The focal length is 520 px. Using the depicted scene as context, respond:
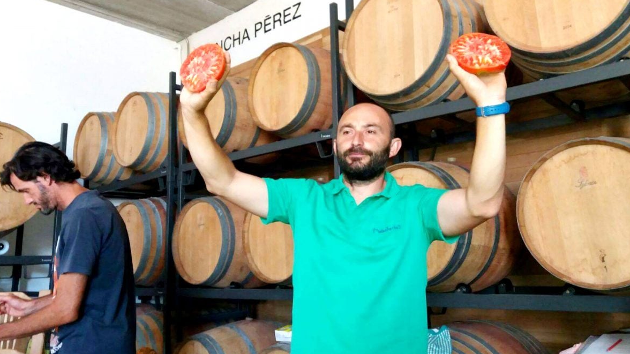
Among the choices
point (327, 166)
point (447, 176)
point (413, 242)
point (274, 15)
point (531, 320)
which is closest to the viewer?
point (413, 242)

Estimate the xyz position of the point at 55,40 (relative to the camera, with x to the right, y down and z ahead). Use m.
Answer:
(-2.63, -1.38, 5.26)

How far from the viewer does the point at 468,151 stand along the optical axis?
3.36 metres

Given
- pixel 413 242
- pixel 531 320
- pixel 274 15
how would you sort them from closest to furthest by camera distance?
pixel 413 242, pixel 531 320, pixel 274 15

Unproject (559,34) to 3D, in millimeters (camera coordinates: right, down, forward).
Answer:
(1002, -585, 2139)

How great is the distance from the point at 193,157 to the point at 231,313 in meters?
2.94

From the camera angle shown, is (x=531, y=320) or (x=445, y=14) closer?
(x=445, y=14)

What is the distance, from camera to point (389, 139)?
181 cm

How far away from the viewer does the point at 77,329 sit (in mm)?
2369

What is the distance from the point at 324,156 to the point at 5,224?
9.46 ft

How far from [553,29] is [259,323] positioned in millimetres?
2646

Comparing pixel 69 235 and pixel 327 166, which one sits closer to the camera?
pixel 69 235

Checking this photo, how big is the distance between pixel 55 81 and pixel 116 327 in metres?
3.66

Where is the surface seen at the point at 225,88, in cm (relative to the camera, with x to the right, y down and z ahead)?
(-63, -62, 363)

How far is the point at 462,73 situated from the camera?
4.71 ft

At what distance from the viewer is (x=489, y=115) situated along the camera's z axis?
4.63ft

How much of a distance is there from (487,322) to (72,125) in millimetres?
4405

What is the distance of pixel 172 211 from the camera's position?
13.4ft

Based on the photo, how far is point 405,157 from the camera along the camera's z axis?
138 inches

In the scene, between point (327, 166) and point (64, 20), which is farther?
point (64, 20)

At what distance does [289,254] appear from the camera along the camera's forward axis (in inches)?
120

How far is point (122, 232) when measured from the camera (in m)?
2.61

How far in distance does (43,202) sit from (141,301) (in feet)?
8.74
